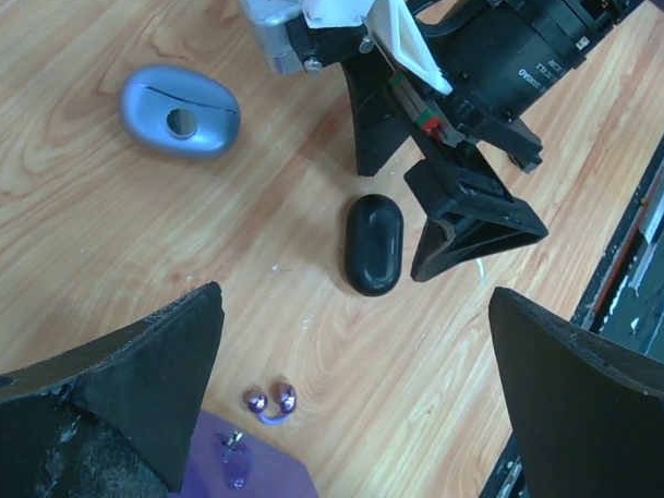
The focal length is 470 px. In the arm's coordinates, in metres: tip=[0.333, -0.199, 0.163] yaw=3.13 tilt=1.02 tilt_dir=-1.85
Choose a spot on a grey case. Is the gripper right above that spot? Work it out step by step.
Grey case: at (179, 111)
Where the gripper would land: (254, 286)
Gap right in the picture ≈ -0.049 m
Gap up in the picture ≈ 0.091 m
Picture right, in the arm's axes = (cos(yaw), sin(yaw)) = (cos(3.13), sin(3.13)) = (-1.000, 0.012)
Picture up, in the arm's axes = (-sin(yaw), cos(yaw)) = (-0.012, -1.000)
Move = gap right * picture right + gap up * picture up = -0.049 * (-1.000, 0.012) + 0.091 * (-0.012, -1.000) = (0.048, -0.092) m
Goal = tip + move = (0.333, -0.199) + (0.048, -0.092) = (0.381, -0.291) m
Distance to move = sqrt(0.048^2 + (-0.092)^2) = 0.104 m
Lined up (within 0.02 m)? 0.104 >= 0.02, so no
